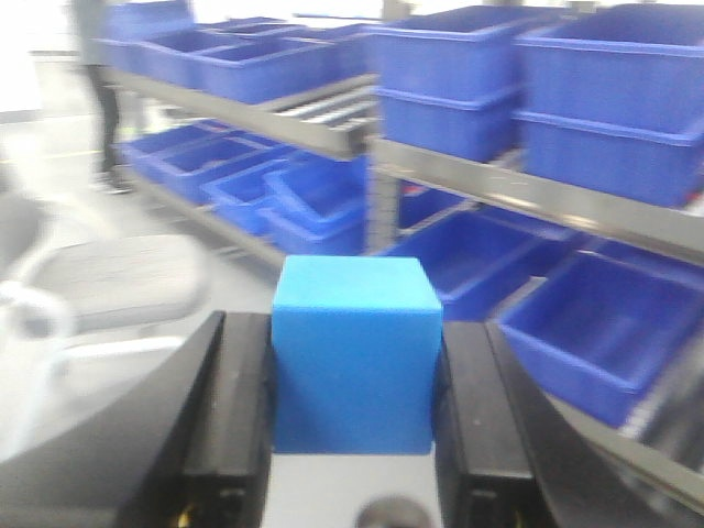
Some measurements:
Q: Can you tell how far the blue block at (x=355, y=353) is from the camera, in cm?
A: 10.4 cm.
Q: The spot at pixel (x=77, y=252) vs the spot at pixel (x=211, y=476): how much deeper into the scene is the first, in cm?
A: 164.6 cm.
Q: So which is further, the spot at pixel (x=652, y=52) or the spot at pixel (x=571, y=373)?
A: The spot at pixel (x=571, y=373).
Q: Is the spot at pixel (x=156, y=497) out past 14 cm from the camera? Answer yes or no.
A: No.
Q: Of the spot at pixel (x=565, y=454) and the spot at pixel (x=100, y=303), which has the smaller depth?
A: The spot at pixel (x=565, y=454).
